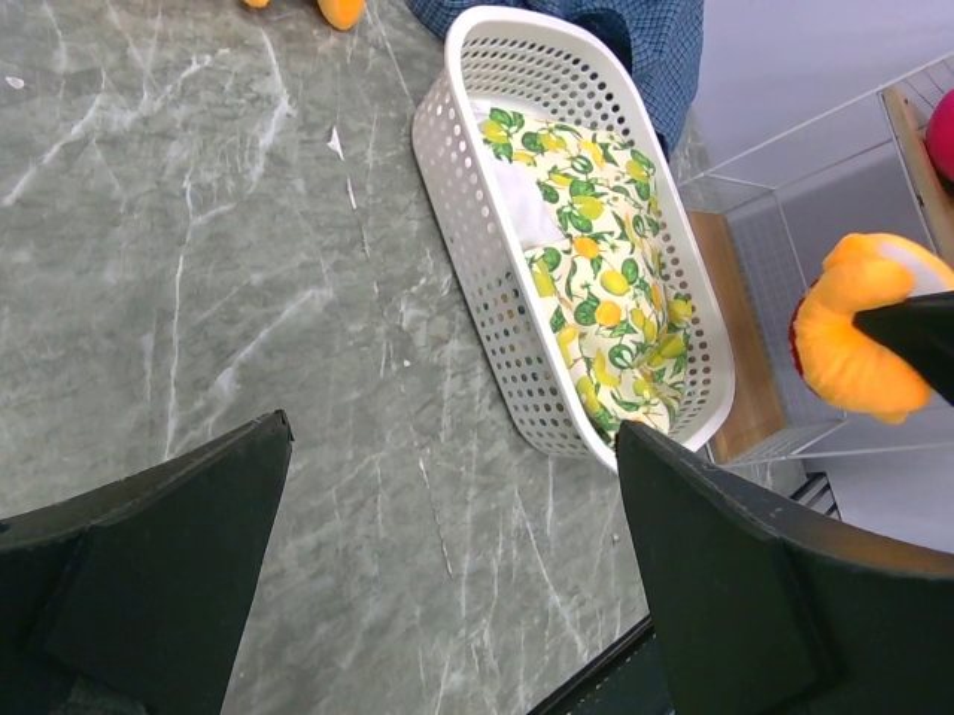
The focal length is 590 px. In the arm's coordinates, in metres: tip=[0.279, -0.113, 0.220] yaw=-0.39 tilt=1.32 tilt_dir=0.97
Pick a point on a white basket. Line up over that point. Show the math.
White basket: at (531, 63)
Where the gripper would land: (211, 502)
Gap right in the image ≈ 0.176 m
Gap up in the image ≈ 0.367 m
Image right, in the arm's axes = (cos(yaw), sin(yaw)) = (cos(-0.39), sin(-0.39)) = (0.925, -0.380)
Image up, in the arm's axes = (-sin(yaw), cos(yaw)) = (0.380, 0.925)
Move = gap right * image right + gap up * image up = 0.176 * (0.925, -0.380) + 0.367 * (0.380, 0.925) = (0.302, 0.273) m
Goal = tip + move = (0.279, -0.113) + (0.302, 0.273) = (0.581, 0.160) m
Distance to move = sqrt(0.302^2 + 0.273^2) = 0.407 m
Lined up already (within 0.02 m)? 0.407 >= 0.02, so no
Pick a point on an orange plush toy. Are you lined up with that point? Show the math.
Orange plush toy: at (872, 326)
Where the gripper would land: (211, 502)
Gap right in the image ≈ 0.298 m
Gap up in the image ≈ 0.108 m
Image right, in the arm's axes = (cos(yaw), sin(yaw)) = (cos(-0.39), sin(-0.39)) = (0.925, -0.380)
Image up, in the arm's axes = (-sin(yaw), cos(yaw)) = (0.380, 0.925)
Move = gap right * image right + gap up * image up = 0.298 * (0.925, -0.380) + 0.108 * (0.380, 0.925) = (0.317, -0.013) m
Goal = tip + move = (0.279, -0.113) + (0.317, -0.013) = (0.596, -0.126) m
Distance to move = sqrt(0.317^2 + (-0.013)^2) = 0.317 m
Lined up (within 0.02 m)? 0.317 >= 0.02, so no
